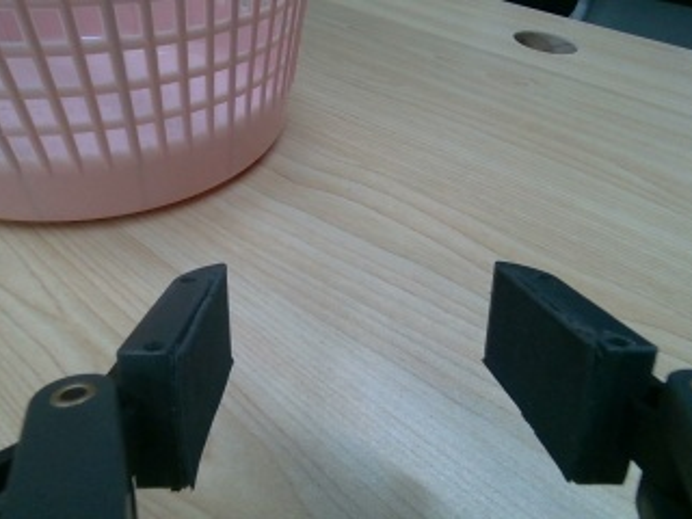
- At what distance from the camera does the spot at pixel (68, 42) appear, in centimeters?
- Approximately 13.3 centimeters
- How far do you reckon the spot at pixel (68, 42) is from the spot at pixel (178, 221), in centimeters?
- Approximately 7.2 centimeters
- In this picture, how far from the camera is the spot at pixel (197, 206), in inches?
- Approximately 7.5 inches
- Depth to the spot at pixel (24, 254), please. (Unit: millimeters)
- Approximately 162 millimeters
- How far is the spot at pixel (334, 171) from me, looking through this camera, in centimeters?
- Approximately 21.9 centimeters
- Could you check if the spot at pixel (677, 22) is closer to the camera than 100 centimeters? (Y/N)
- N
